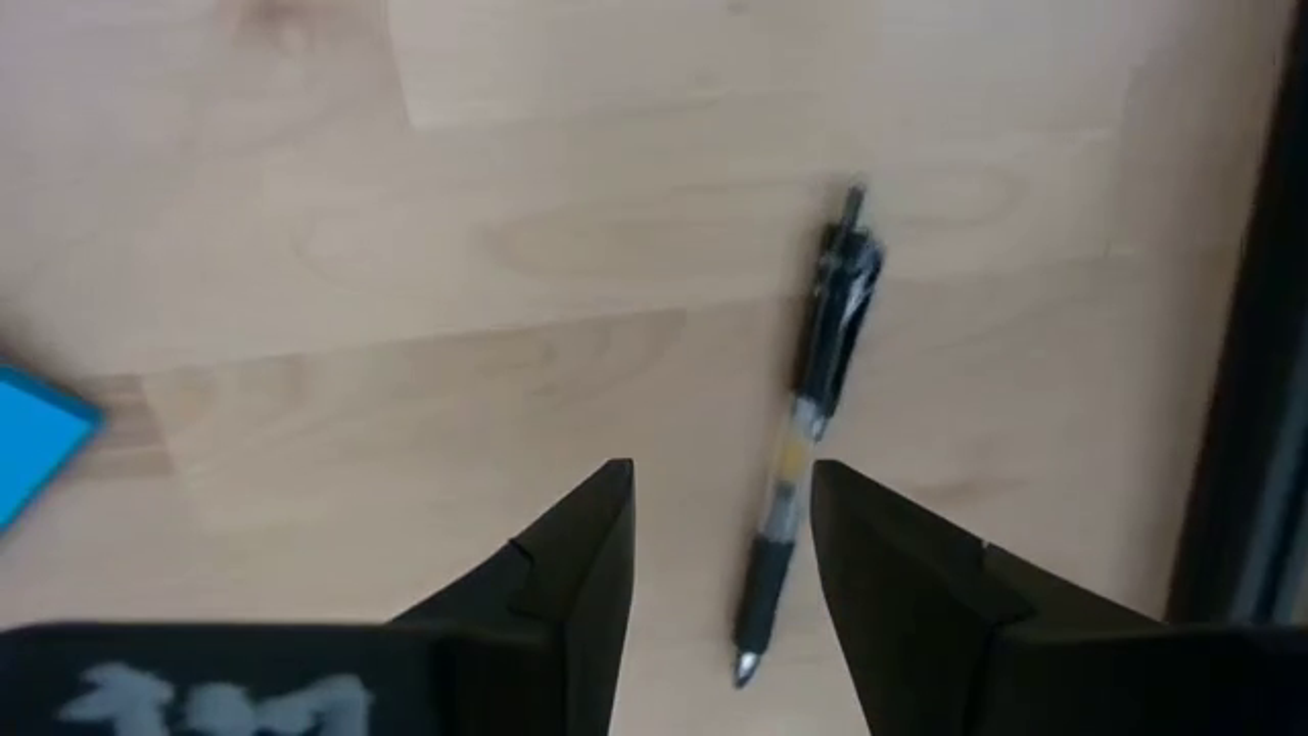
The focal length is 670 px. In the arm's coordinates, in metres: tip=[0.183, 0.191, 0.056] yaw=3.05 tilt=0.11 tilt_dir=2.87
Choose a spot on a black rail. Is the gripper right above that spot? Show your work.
Black rail: pixel (1247, 409)
Where the gripper would land: (671, 353)
Gap right in the picture ≈ 0.152 m
Gap up in the picture ≈ -0.016 m
Picture right, in the arm's axes = (cos(yaw), sin(yaw)) = (cos(3.05), sin(3.05)) = (-0.996, 0.091)
Picture up, in the arm's axes = (-sin(yaw), cos(yaw)) = (-0.091, -0.996)
Move = gap right * picture right + gap up * picture up = 0.152 * (-0.996, 0.091) + (-0.016) * (-0.091, -0.996) = (-0.150, 0.030) m
Goal = tip + move = (0.183, 0.191) + (-0.150, 0.030) = (0.033, 0.221) m
Distance to move = sqrt((-0.150)^2 + 0.030^2) = 0.153 m
Lined up (within 0.02 m)? 0.153 >= 0.02, so no
